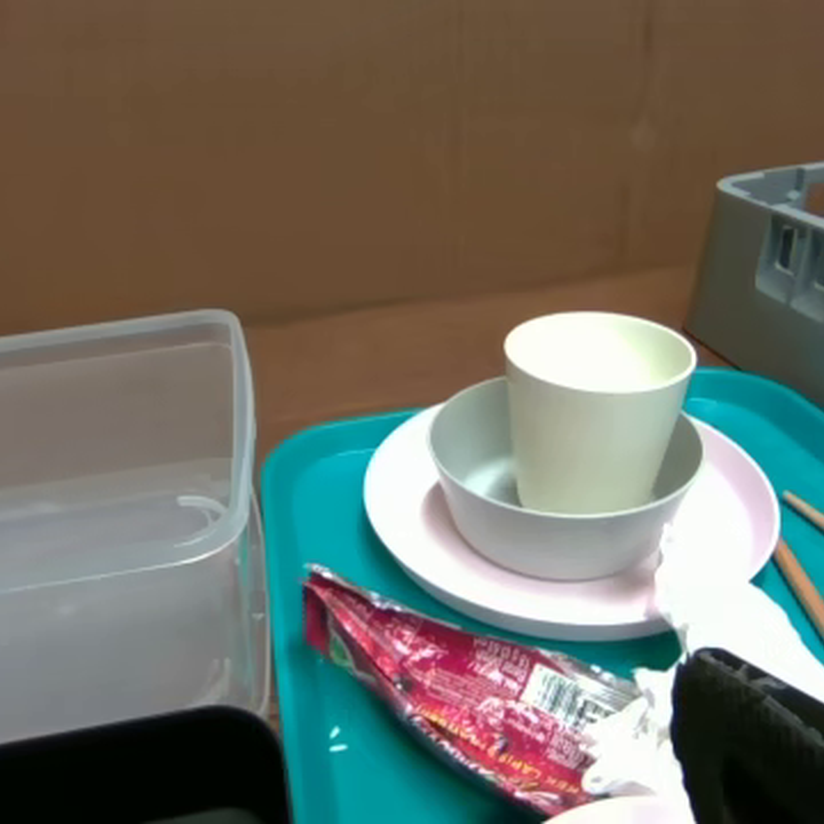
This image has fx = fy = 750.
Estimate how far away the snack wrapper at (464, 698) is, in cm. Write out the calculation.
Real size ≈ 11.1 cm
Edges: (304, 630), (587, 750)
Apparent size = √((587 − 304)² + (750 − 630)²) = 307 px
Depth = focal length × real size / apparent size = 750 × 11.1 / 307 = 27.1 cm
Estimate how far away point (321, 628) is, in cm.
29.3
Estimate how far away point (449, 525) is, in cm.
35.9
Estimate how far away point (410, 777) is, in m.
0.26
